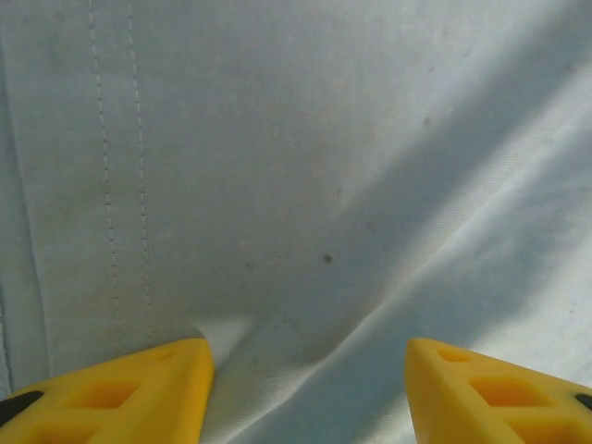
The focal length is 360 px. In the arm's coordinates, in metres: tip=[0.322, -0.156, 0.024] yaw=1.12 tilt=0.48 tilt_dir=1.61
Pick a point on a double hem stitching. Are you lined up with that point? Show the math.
Double hem stitching: at (107, 184)
Spot straight below the gripper: (294, 344)
Error right in the image ~ -0.040 m
Error up in the image ~ 0.046 m
Image right, in the arm's axes = (cos(yaw), sin(yaw)) = (cos(1.12), sin(1.12)) = (0.436, 0.900)
Image up, in the arm's axes = (-sin(yaw), cos(yaw)) = (-0.900, 0.436)
Move = error right * image right + error up * image up = -0.040 * (0.436, 0.900) + 0.046 * (-0.900, 0.436) = (-0.059, -0.016) m
Target = tip + move = (0.322, -0.156) + (-0.059, -0.016) = (0.263, -0.172) m
Length of the move = sqrt((-0.059)**2 + (-0.016)**2) = 0.061 m
Lined up (within 0.02 m)? 0.061 >= 0.02, so no
